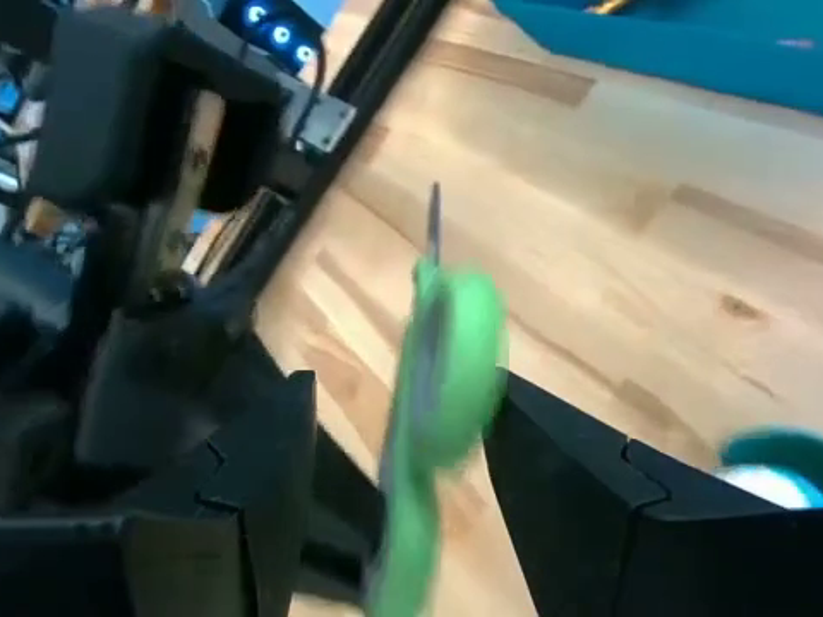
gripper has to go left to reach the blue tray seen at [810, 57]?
no
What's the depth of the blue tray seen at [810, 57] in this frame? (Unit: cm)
24.0 cm
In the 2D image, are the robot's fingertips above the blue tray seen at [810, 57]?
no
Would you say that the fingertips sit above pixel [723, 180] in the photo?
no
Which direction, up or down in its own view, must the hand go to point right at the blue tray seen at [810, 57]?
up
